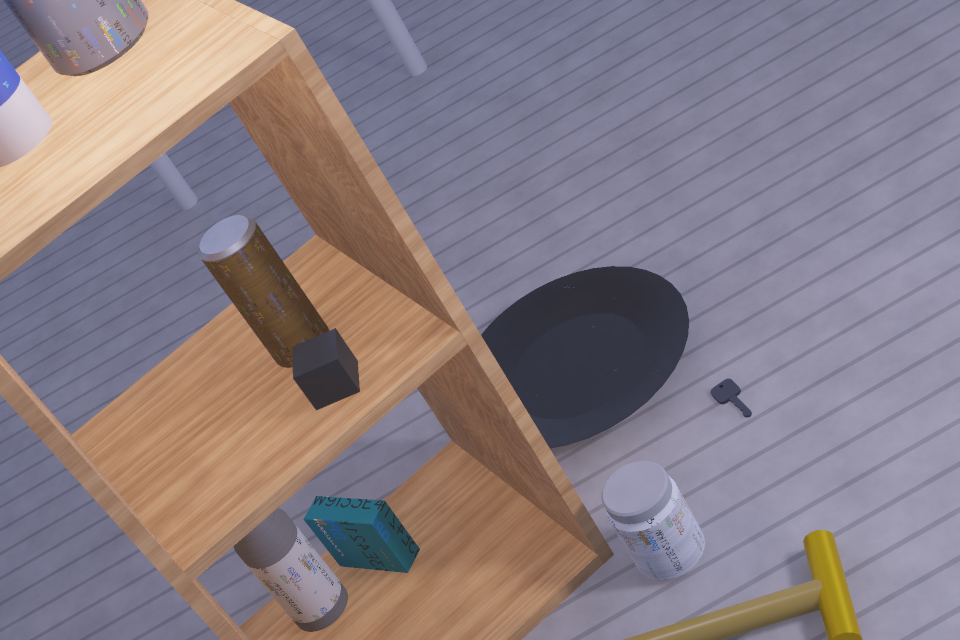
How far does the camera sit from the key seen at x=730, y=394?
[a] 3.05 m
[b] 1.55 m
-> [b]
How far does the camera sit from the jar seen at x=653, y=520?
[a] 0.46 m
[b] 0.67 m
[c] 0.95 m
[d] 1.37 m
-> [d]
How far does the camera sit from the cube seen at x=325, y=369?
[a] 0.70 m
[b] 1.27 m
-> [b]
How far does the camera sit from the surface at x=202, y=104?
[a] 1.60 m
[b] 0.75 m
[c] 1.09 m
[d] 2.33 m
-> [c]
How far does the camera sit from the surface at x=23, y=43?
[a] 3.02 m
[b] 2.04 m
-> [a]
How far does the camera sit from the plate seen at x=590, y=348?
[a] 1.68 m
[b] 3.47 m
-> [a]
If you measured from the camera, would the surface at x=623, y=486 or the surface at x=524, y=181 be closer?
[a] the surface at x=623, y=486
[b] the surface at x=524, y=181
-> [a]
